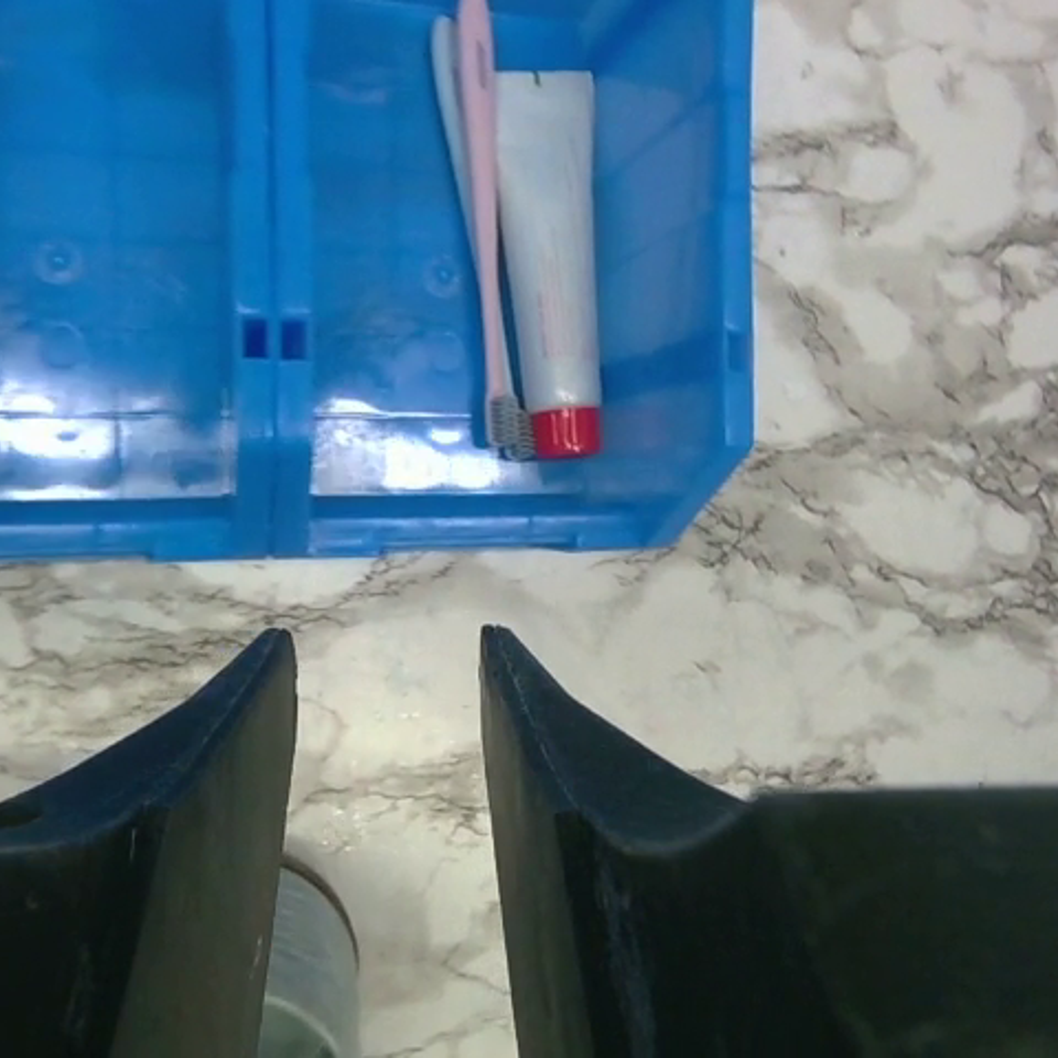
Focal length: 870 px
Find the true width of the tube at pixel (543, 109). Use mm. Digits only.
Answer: 34
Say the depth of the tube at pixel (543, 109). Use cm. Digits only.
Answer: 36.0
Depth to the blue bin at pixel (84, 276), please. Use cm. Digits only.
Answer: 33.4
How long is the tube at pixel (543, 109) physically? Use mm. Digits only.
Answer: 164
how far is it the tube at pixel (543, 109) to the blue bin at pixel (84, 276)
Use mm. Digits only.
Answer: 200
